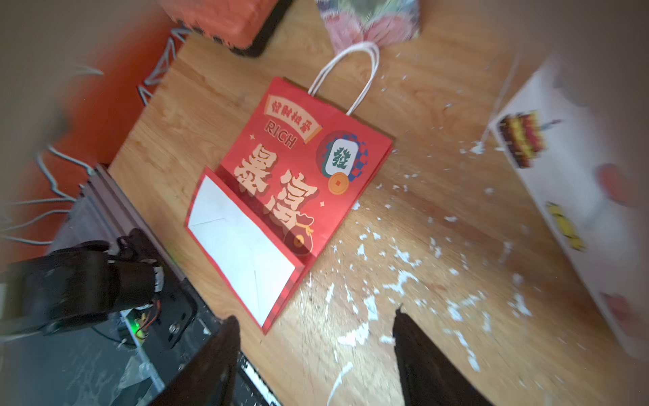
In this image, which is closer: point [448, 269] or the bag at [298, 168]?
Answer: Point [448, 269] is closer.
